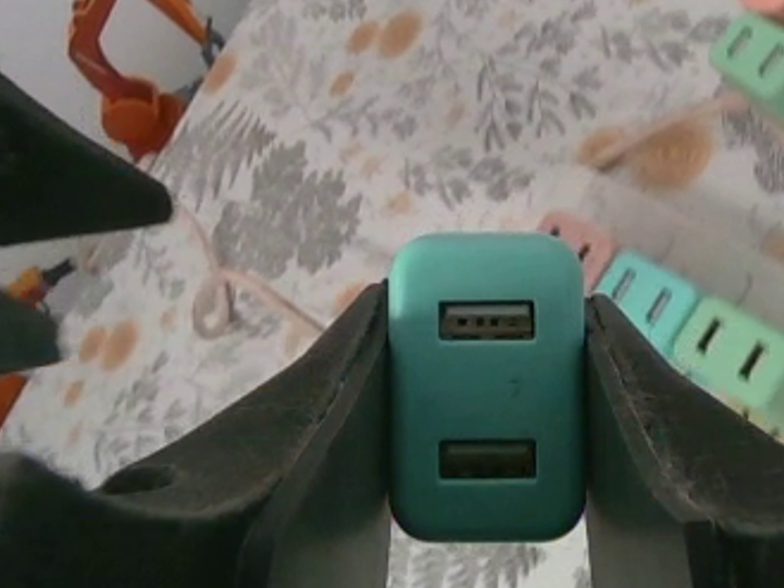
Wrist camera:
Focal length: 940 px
Planning a pinch grasp on the teal plug near <484, 308>: how wide is it? I need it in centimetres. Leave out the unit. 2.0
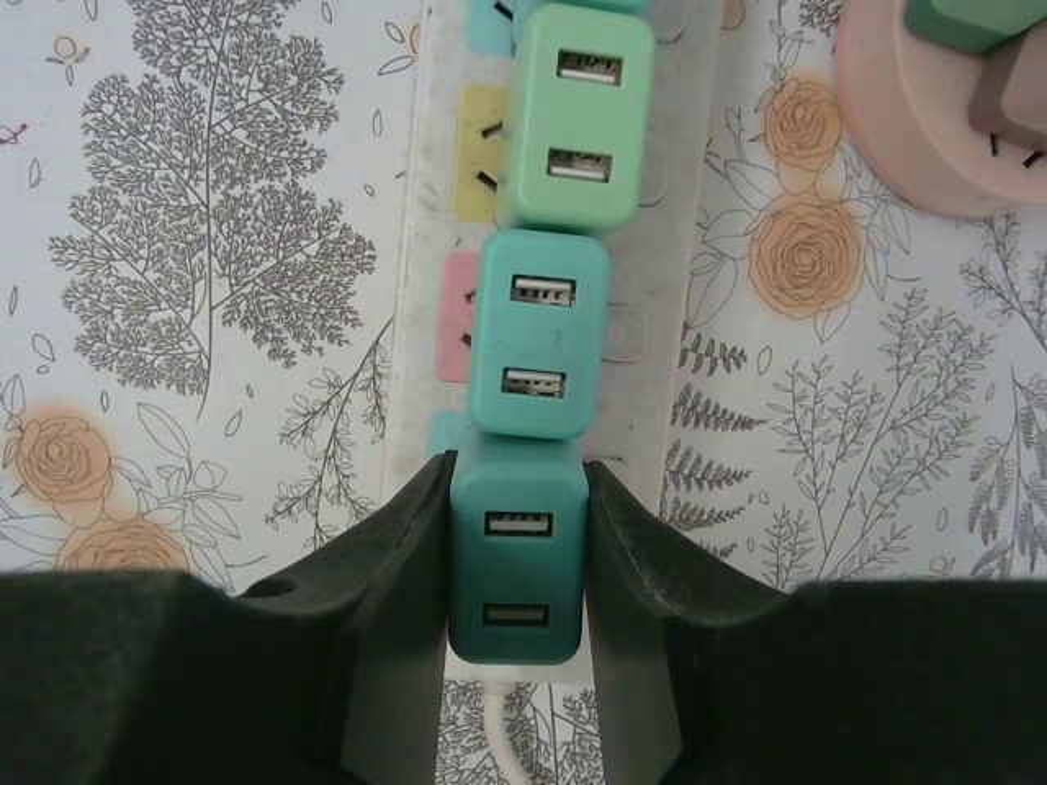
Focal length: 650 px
Planning a pinch grasp on the teal adapter plug near <543, 290>: how wide is it? I need it in centimetres. Leave out the unit. 2.5
